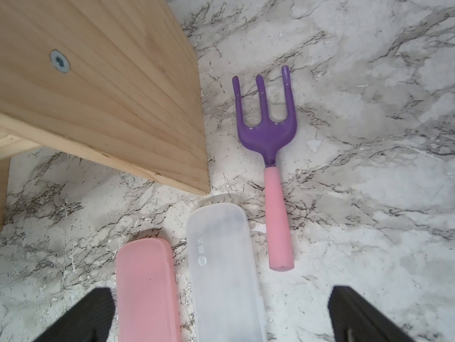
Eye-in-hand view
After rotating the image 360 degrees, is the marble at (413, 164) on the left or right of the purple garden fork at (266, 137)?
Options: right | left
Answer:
right
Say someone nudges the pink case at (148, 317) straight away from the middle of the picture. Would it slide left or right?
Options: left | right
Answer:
left
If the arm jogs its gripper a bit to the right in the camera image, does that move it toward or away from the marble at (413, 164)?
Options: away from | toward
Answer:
toward
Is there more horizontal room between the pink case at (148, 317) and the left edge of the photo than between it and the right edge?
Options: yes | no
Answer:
no
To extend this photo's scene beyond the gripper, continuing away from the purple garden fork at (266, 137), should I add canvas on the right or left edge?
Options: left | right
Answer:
left
